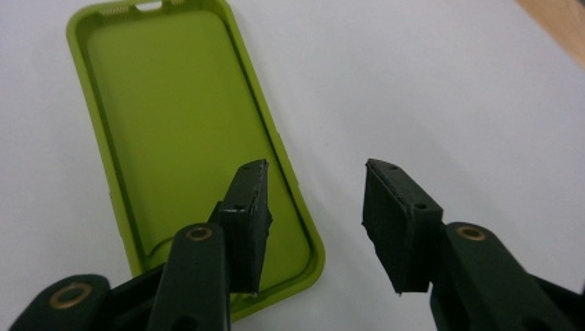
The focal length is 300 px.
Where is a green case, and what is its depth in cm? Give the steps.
Location: (184, 126)
Endpoints: (109, 184), (271, 120)
Size in pixels = sqrt((271 - 109)^2 + (184 - 120)^2) = 174 px
Real size: about 7.6 cm
Depth = focal length * real size / size in pixels = 300 * 7.6 / 174 = 13.1 cm
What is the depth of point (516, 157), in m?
0.182
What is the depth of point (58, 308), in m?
0.051
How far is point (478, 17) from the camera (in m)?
0.206
